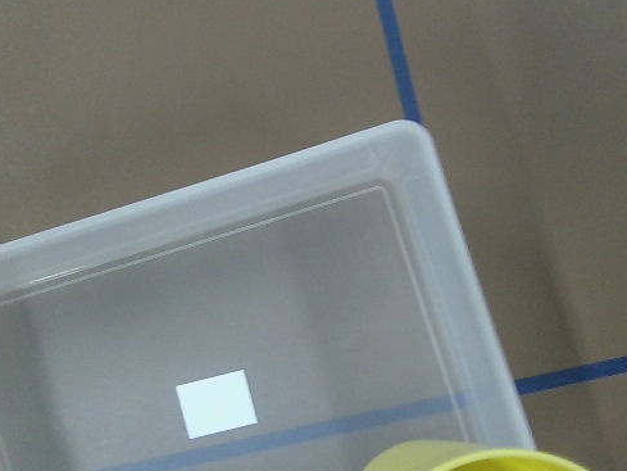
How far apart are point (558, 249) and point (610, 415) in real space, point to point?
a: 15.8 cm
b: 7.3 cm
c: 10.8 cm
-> c: 10.8 cm
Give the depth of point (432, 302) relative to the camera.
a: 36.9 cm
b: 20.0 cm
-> a: 36.9 cm
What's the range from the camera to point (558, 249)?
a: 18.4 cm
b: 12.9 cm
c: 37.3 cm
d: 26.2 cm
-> c: 37.3 cm
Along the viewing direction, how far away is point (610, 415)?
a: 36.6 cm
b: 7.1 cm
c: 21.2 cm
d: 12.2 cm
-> a: 36.6 cm
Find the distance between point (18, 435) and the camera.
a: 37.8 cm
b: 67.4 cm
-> a: 37.8 cm
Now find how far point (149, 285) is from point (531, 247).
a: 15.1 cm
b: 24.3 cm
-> b: 24.3 cm
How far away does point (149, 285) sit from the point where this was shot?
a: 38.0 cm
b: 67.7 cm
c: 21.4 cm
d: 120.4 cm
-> a: 38.0 cm
